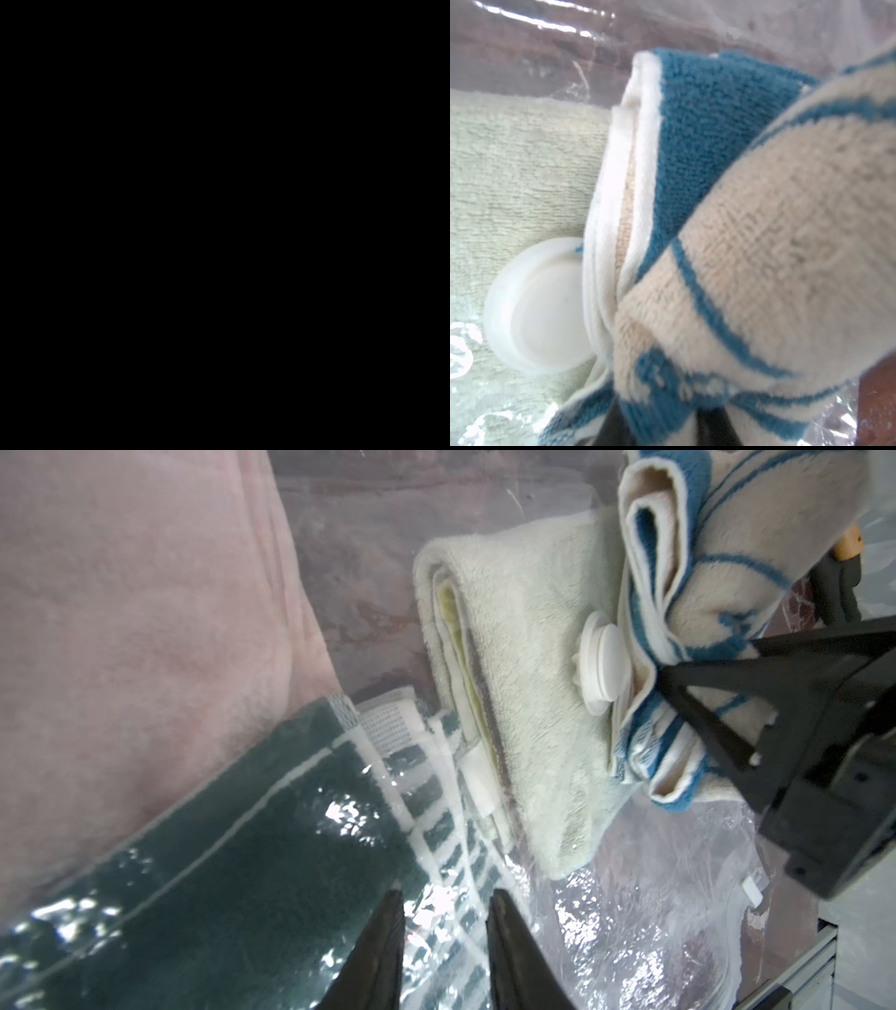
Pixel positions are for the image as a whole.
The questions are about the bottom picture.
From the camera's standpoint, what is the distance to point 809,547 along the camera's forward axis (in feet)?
0.492

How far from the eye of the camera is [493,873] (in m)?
0.156

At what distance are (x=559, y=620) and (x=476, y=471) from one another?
88mm

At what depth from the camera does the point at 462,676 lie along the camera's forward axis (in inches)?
5.87

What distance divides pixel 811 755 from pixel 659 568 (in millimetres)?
100

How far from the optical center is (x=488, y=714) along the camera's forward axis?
14.8cm

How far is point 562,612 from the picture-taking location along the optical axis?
0.528 feet

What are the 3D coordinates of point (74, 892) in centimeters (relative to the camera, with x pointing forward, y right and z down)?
(8.1, -9.7, 4.0)

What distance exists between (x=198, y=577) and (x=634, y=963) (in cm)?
36.7

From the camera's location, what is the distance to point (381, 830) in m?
0.114

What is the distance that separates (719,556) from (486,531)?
0.119 m

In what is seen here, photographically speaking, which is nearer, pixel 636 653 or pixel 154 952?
pixel 154 952

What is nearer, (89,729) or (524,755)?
(89,729)

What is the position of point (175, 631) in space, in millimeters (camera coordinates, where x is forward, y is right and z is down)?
(96, -83, -28)

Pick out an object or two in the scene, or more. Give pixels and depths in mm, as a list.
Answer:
- round white valve cap (600,663): 159 mm

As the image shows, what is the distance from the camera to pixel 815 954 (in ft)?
1.550

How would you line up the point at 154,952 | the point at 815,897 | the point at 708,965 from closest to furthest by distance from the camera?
the point at 154,952, the point at 708,965, the point at 815,897

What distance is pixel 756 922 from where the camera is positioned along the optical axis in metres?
0.371
